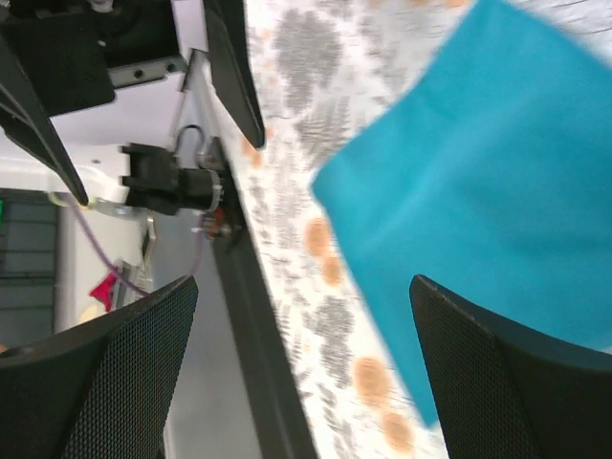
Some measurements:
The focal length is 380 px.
For this image, determine the depth of the spot at pixel (157,94). Reply in plain English. Answer: About 0.780 m from the camera.
For this image, determine the depth of the spot at pixel (553,266). Reply in plain English. Answer: About 0.193 m from the camera.
For this image, determine the depth of the spot at pixel (295,155). Reply in plain English. Answer: About 0.426 m from the camera.
For this image, determine the depth of the spot at pixel (515,35). Reply in plain English. Answer: About 0.225 m from the camera.
